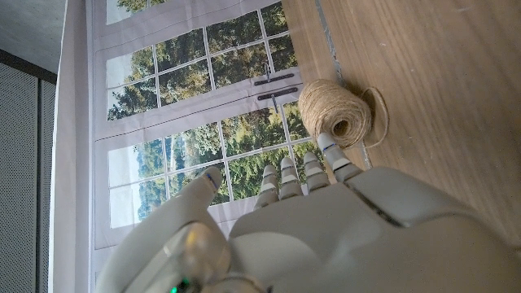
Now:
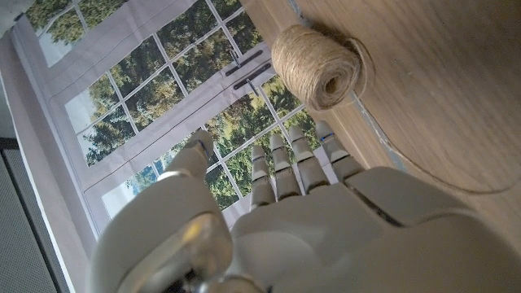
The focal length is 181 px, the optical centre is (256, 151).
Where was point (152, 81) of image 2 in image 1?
[188, 67]
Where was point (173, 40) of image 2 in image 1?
[218, 38]
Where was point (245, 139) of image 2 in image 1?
[253, 148]
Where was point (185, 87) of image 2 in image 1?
[214, 82]
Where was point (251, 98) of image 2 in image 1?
[270, 113]
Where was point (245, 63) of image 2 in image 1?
[275, 79]
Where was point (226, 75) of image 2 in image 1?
[255, 84]
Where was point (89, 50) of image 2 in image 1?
[145, 22]
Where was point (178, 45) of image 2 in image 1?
[221, 44]
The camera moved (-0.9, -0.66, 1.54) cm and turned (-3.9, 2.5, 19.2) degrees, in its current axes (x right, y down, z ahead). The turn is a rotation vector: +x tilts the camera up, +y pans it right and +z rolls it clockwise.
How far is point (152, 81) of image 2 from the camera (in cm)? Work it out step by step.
Match in image 1: (188, 67)
Lens distortion: small, but non-square pixels can throw off triangulation
Depth: about 58.3 cm
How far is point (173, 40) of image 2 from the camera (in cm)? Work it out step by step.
Match in image 1: (218, 38)
Lens distortion: small, but non-square pixels can throw off triangulation
Depth: about 58.0 cm
